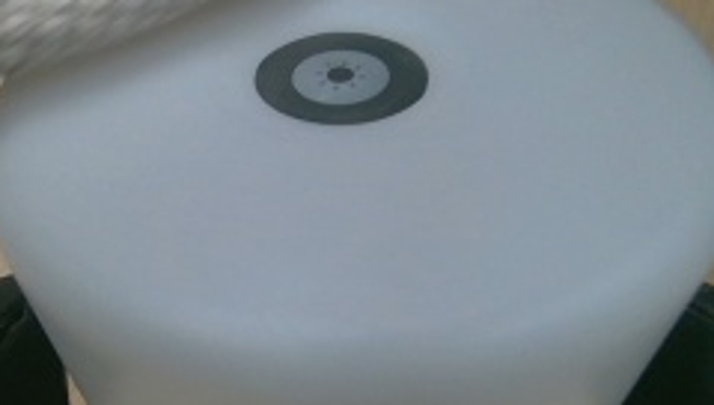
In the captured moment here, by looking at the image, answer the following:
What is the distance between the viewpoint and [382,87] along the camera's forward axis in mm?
64

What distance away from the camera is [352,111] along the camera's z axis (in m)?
0.062

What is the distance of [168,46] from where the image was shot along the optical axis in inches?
2.64

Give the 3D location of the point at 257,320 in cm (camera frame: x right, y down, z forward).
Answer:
(-0.7, 0.8, 4.5)

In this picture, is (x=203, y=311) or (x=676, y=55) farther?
(x=676, y=55)

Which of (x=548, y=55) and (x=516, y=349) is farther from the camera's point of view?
(x=548, y=55)

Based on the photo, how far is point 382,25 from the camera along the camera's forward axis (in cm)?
7.1

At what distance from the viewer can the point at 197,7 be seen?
0.234ft

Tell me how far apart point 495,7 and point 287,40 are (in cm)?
2.3

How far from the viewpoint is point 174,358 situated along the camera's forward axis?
0.045m

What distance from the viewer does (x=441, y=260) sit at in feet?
0.163

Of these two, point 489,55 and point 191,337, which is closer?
point 191,337

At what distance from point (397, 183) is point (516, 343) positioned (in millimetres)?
17

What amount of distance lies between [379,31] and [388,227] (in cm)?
2.7

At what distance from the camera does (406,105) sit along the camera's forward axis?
63 millimetres

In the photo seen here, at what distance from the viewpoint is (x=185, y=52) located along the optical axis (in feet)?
0.219

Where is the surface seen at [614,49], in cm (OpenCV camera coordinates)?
(2.5, -1.5, 6.9)

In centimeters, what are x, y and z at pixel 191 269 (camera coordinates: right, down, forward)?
(-1.3, 0.5, 4.8)

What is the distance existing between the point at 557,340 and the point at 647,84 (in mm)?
30
